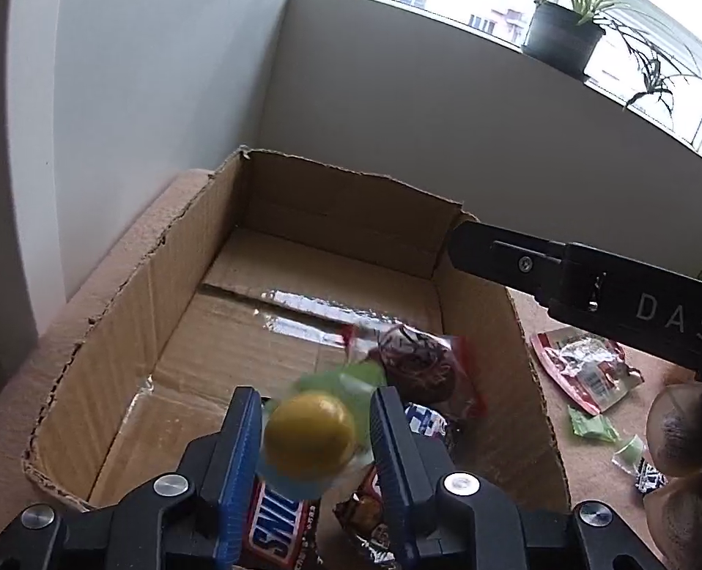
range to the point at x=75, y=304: 22.0 centimeters
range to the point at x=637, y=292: 9.1 centimeters
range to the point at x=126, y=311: 15.3 centimeters
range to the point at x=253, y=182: 30.1 centimeters
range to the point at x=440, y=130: 76.5 centimeters
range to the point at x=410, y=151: 79.1 centimeters
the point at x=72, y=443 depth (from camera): 11.7 centimeters
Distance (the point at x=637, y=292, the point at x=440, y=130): 73.5 centimeters
